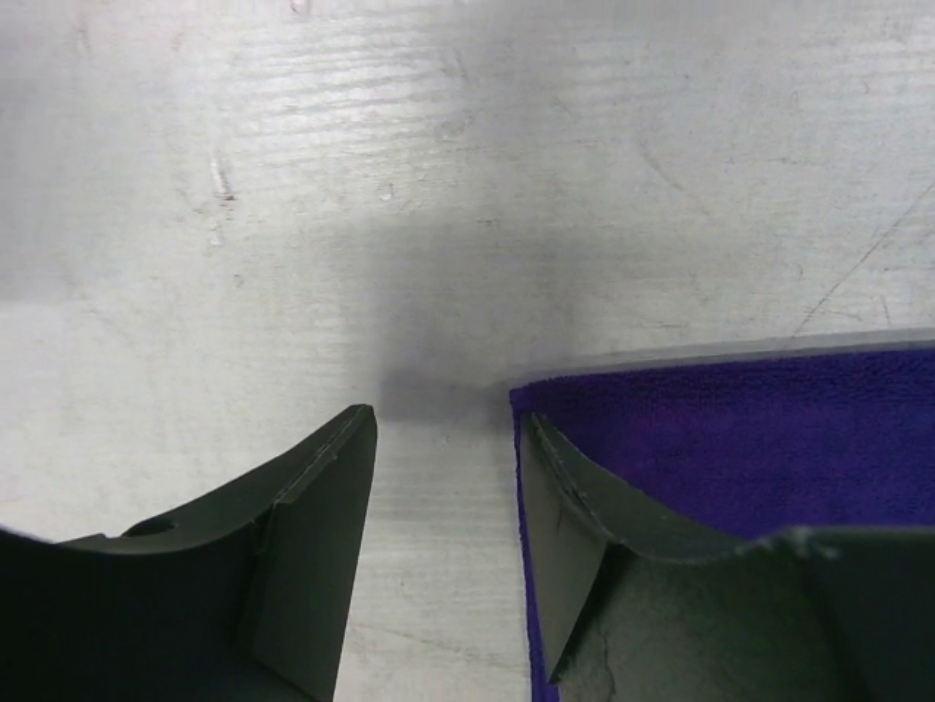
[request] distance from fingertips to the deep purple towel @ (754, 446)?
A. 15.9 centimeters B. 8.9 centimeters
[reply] B
